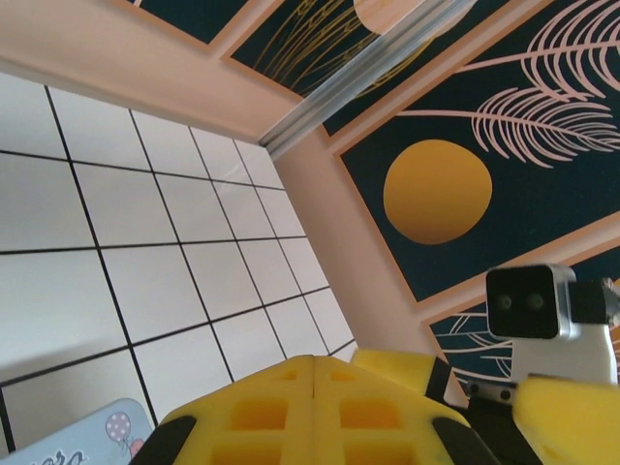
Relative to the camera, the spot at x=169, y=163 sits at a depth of 50.6 centimeters.
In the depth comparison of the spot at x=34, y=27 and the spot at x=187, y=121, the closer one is the spot at x=34, y=27.
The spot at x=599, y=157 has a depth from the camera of 53.0 centimeters.
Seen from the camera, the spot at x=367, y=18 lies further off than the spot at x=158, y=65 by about 9.5 centimeters.
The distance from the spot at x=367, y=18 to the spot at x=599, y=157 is 39.6 centimeters.
